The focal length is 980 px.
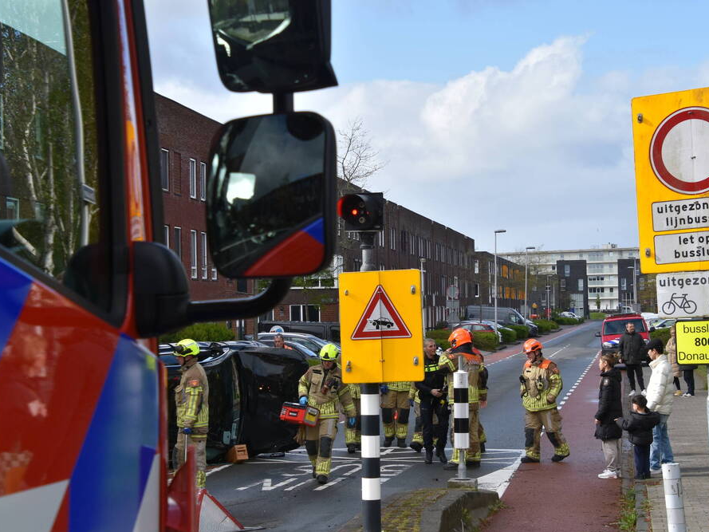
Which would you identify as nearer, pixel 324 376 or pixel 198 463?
pixel 198 463

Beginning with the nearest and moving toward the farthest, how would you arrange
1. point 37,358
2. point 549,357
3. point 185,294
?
point 37,358 → point 185,294 → point 549,357

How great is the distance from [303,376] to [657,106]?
748 cm

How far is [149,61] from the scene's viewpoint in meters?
2.22

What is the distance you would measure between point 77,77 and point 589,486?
10.5 m

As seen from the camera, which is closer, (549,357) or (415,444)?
(415,444)

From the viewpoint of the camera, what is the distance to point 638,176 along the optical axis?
6.26m

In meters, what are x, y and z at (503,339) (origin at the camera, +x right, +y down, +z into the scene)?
(9.20, 4.53, 60.46)

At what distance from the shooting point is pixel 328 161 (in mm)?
1795

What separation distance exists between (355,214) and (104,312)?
599 centimetres

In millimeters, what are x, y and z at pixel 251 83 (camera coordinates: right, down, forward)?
(-196, -348, 1869)

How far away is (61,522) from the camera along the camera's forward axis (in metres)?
1.54

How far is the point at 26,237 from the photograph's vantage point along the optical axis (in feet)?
5.84

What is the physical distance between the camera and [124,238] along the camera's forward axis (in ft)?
6.38

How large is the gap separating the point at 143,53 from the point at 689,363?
4836mm

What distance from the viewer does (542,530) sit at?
29.0ft

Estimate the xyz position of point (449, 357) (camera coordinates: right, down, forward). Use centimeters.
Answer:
(132, 128, 1366)

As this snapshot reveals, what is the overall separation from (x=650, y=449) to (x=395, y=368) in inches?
209

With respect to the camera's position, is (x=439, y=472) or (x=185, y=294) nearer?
(x=185, y=294)

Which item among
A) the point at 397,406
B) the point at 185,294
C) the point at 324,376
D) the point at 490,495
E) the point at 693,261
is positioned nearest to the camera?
the point at 185,294

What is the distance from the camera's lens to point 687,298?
6.15 metres

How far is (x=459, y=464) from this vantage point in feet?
34.9

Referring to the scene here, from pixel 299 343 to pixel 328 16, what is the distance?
95.6 ft
